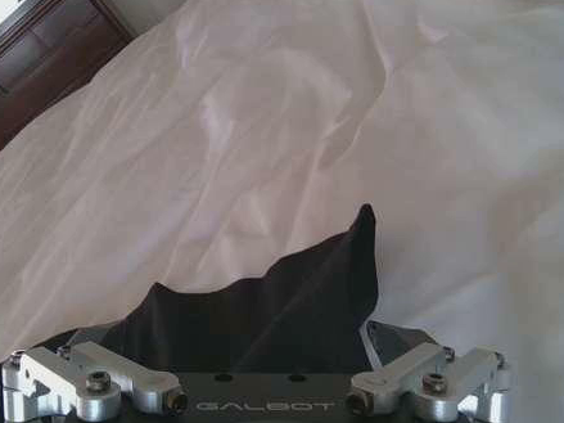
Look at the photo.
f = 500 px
- Next, the distance between the spot at pixel (177, 196) and the spot at pixel (273, 107). Measure in inches.
- ~5.2 inches
- Next, the distance between the spot at pixel (81, 118) and the spot at pixel (134, 25). Measure in inches.
- ~96.2 inches
- Next, the distance between the spot at pixel (154, 233) and the spot at pixel (284, 19). Measure in inches.
- ~14.4 inches
- Answer this for the image: the spot at pixel (352, 58) closer to the camera than the spot at pixel (284, 19)? Return a boolean.
- true
- Distance from camera to the spot at pixel (177, 196): does it exceed 8.2 inches? Return a boolean.
- true
